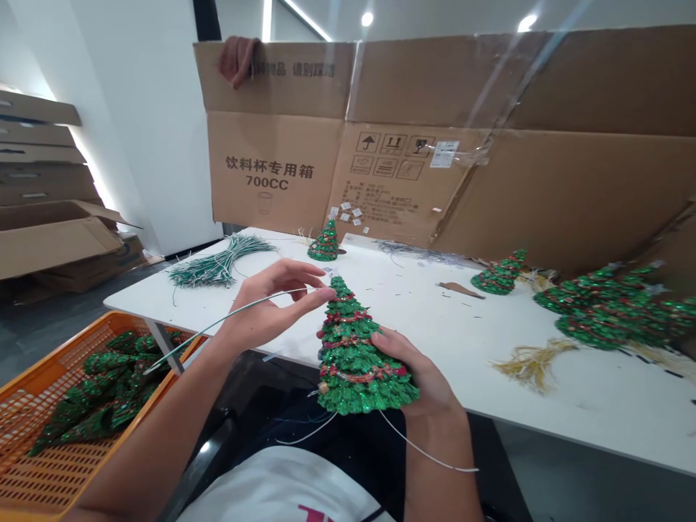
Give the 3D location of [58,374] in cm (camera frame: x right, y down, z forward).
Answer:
(-98.0, 51.6, 61.9)

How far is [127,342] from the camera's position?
78.6cm

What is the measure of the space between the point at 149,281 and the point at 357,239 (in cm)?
70.7

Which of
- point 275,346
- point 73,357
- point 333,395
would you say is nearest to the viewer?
point 333,395

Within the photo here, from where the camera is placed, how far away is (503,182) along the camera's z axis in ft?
2.260

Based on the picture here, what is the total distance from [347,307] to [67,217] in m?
2.036

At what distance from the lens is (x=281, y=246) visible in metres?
0.753

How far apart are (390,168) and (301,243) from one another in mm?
423

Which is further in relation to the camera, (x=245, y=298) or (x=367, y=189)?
(x=367, y=189)

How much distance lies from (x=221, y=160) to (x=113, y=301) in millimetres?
688

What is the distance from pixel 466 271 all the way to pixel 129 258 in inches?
78.33

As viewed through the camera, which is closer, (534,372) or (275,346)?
(275,346)

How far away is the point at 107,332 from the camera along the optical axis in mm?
783

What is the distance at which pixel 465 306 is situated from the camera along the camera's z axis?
0.635 m

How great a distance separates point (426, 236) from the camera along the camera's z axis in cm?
78.5

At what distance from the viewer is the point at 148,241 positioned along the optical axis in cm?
156.2

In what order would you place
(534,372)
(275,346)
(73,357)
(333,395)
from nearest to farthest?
(333,395), (275,346), (534,372), (73,357)

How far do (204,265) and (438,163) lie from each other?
0.724m

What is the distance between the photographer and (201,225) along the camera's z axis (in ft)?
5.536

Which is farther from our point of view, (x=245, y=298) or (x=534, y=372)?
(x=534, y=372)

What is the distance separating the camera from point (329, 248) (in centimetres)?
70.4

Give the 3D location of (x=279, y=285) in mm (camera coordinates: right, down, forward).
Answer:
(-91, 42, 288)

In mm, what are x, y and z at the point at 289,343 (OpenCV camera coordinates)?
(-103, 189, 383)
